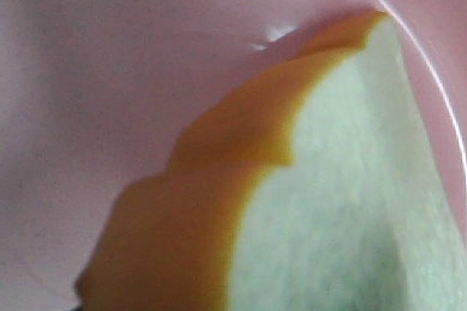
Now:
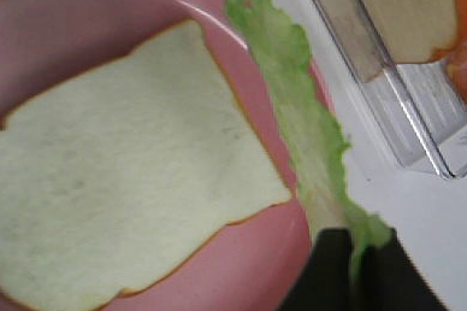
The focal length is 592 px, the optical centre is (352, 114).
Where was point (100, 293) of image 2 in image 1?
out of view
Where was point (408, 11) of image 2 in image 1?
out of view
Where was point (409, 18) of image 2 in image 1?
out of view
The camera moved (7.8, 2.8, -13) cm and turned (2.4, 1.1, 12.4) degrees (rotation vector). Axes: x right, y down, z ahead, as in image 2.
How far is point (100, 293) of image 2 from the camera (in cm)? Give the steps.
Same point in image 1: out of view, so can't triangulate
Depth by eye ≈ 26.3 cm
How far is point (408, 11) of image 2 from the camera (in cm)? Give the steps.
Same point in image 1: out of view, so can't triangulate
Depth by eye ≈ 28.5 cm
